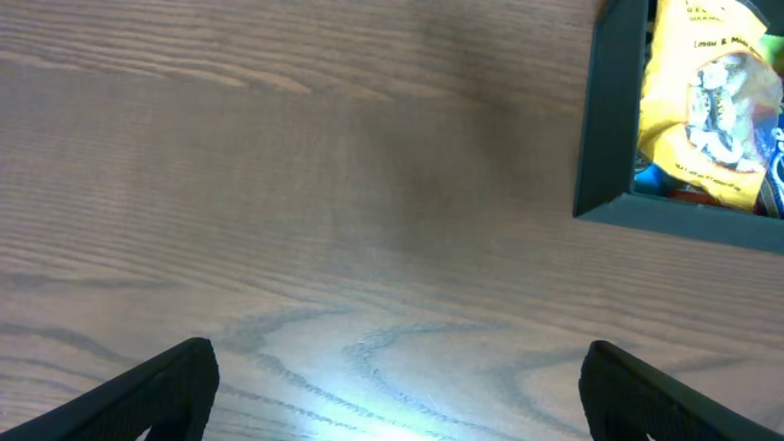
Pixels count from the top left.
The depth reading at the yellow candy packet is 261 millimeters.
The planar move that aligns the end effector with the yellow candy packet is 211 millimeters to the right and 38 millimeters up.
